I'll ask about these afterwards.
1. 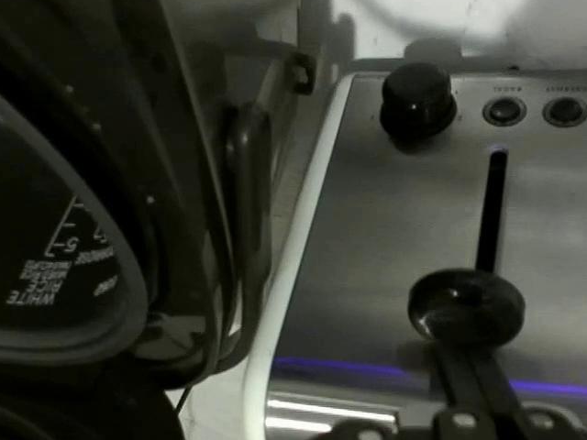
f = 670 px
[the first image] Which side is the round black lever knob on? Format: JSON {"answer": "right"}
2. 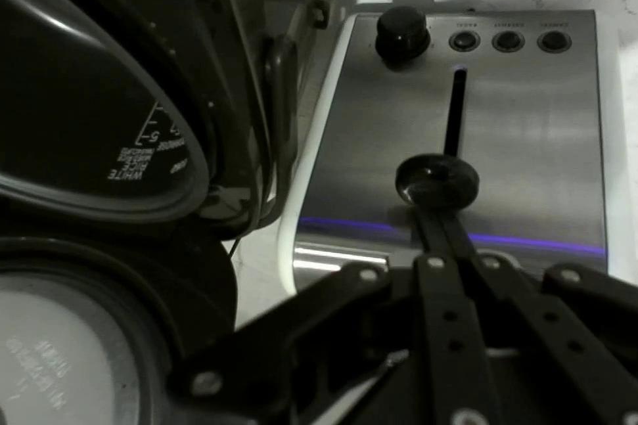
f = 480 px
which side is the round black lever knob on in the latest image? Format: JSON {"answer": "right"}
